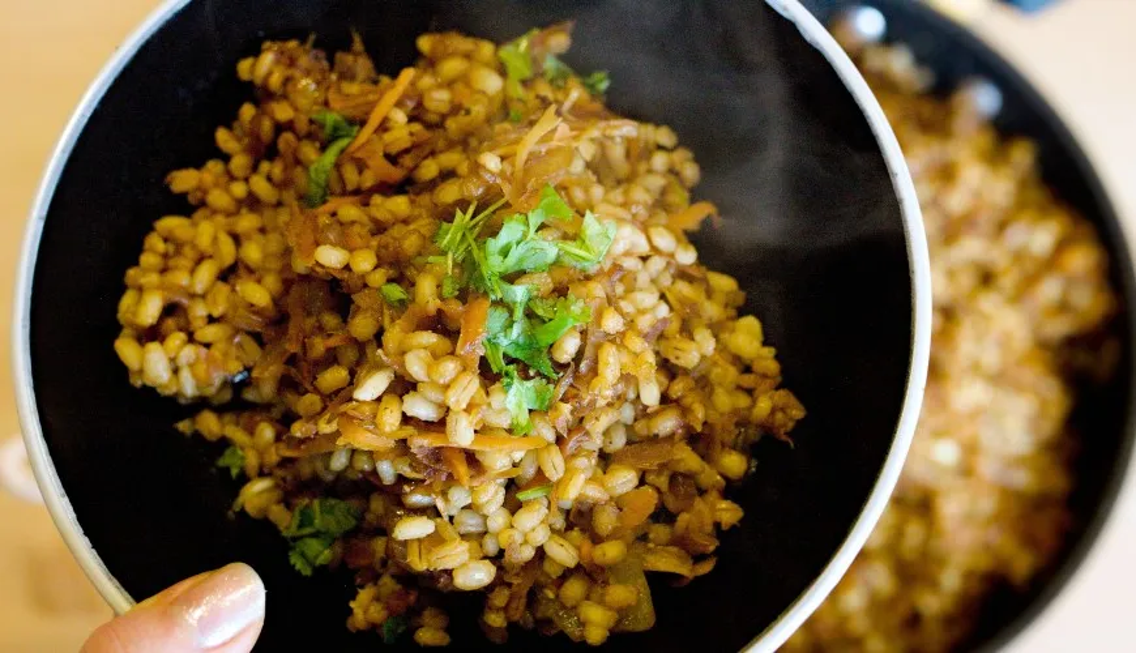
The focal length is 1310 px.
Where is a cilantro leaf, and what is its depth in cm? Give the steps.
Pixel: (329, 156)
Endpoints: (312, 208), (340, 115)
Span in the image = √((340 - 312)² + (208 - 115)²) = 97 px
Real span ≈ 2.1 cm
Depth = focal length × real span / span in the image = 1310 × 2.1 / 97 = 28.4 cm
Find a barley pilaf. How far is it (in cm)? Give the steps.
Pixel: (460, 333)
Endpoints: (220, 135), (710, 547)
Span in the image = √((710 - 220)² + (547 - 135)²) = 640 px
Real span ≈ 13.6 cm
Depth = focal length × real span / span in the image = 1310 × 13.6 / 640 = 27.8 cm
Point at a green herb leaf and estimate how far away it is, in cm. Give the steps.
Pixel: (317, 532)
Endpoints: (291, 563), (342, 500)
Span in the image = √((342 - 291)² + (563 - 500)²) = 81 px
Real span ≈ 1.7 cm
Depth = focal length × real span / span in the image = 1310 × 1.7 / 81 = 27.5 cm
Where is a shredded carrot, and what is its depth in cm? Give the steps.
Pixel: (479, 442)
Endpoints: (410, 439), (547, 443)
Span in the image = √((547 - 410)² + (443 - 439)²) = 137 px
Real span ≈ 2.7 cm
Depth = focal length × real span / span in the image = 1310 × 2.7 / 137 = 25.8 cm
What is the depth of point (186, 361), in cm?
28.1
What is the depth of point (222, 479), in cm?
28.9
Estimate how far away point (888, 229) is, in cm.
27.2
